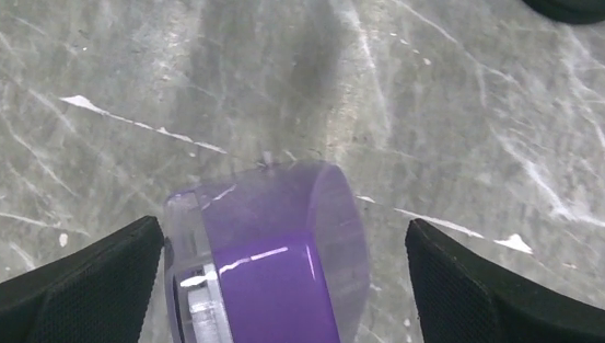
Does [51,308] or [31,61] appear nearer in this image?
[51,308]

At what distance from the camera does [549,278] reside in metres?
0.32

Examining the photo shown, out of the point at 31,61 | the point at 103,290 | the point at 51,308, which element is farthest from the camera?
the point at 31,61

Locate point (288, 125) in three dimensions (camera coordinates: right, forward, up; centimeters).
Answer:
(-1.0, 31.2, 3.0)

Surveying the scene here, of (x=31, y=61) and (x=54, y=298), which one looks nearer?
(x=54, y=298)

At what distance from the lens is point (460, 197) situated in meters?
0.32

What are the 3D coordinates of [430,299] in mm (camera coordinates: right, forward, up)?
(33, 125, -34)

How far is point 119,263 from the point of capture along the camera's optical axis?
117 millimetres

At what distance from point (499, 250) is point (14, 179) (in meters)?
0.32

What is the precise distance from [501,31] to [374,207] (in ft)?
0.49

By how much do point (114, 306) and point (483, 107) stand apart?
0.912 ft

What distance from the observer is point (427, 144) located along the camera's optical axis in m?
0.32

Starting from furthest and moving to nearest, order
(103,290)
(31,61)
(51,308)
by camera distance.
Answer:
1. (31,61)
2. (103,290)
3. (51,308)

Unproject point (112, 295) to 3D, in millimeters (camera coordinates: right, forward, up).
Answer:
(-46, 114, -30)

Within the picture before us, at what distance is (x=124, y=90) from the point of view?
1.001 ft

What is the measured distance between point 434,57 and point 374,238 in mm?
128

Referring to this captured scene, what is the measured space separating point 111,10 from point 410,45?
19.9 cm

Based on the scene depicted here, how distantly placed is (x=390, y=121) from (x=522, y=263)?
0.13 metres

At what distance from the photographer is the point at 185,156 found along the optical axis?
1.004 ft

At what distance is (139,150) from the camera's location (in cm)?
30.4

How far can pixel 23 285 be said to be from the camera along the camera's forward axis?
9.1 centimetres

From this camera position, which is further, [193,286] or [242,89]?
[242,89]

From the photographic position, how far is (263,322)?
0.12 m
